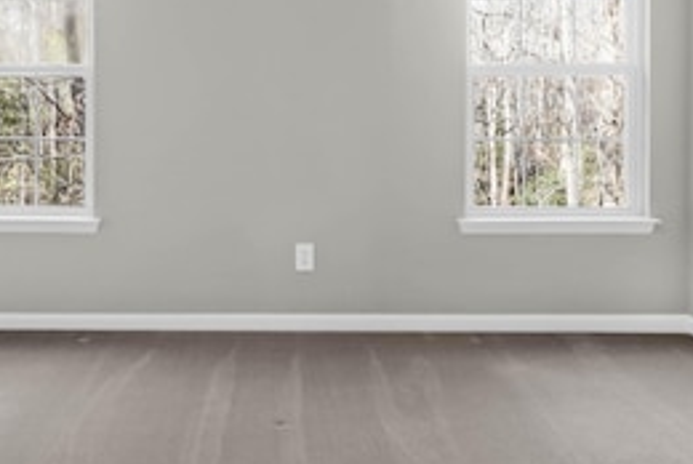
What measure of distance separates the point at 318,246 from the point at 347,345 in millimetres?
498

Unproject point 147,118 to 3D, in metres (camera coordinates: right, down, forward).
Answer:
(-0.98, -0.56, 4.24)

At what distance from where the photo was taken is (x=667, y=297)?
15.0 ft

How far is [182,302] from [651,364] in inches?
84.2

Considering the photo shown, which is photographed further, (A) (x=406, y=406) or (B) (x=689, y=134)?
(B) (x=689, y=134)

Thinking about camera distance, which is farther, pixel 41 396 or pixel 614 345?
pixel 614 345

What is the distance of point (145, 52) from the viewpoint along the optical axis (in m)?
4.18

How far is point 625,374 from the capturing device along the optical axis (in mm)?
3916

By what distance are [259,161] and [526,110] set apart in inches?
53.2

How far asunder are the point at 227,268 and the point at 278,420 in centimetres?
126

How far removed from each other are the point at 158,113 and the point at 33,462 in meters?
1.92

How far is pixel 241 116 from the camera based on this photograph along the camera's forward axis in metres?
4.27

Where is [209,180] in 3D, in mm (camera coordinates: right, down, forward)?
(-682, -260, 4310)

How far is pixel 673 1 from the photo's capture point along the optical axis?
14.3ft

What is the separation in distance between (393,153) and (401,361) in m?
1.01

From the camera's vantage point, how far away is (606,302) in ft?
14.9

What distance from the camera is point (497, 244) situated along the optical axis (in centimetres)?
446

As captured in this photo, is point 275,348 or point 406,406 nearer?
point 406,406

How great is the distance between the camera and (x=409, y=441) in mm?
3113

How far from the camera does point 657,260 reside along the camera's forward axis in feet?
14.9

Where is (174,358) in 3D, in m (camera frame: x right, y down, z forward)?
(-0.77, 0.55, 3.94)
